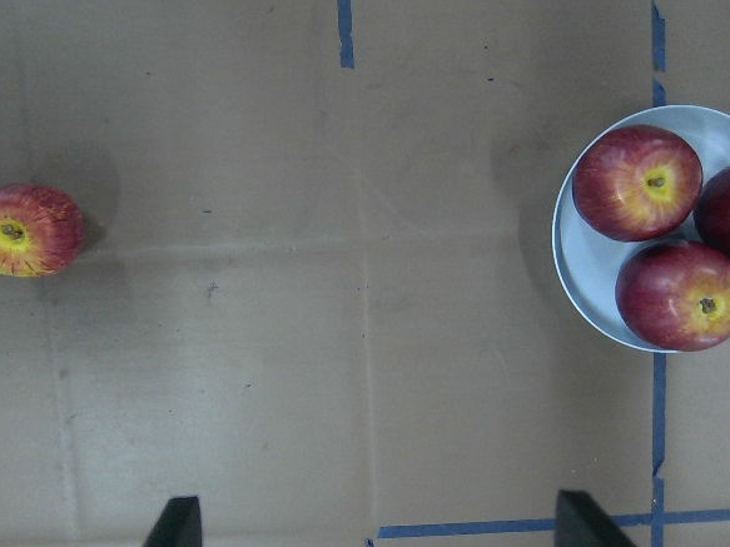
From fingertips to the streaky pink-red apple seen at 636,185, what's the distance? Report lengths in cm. 31.2
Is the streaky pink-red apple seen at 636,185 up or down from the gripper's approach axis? up
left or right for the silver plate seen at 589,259 right
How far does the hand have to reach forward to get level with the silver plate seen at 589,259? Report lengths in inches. 11.5
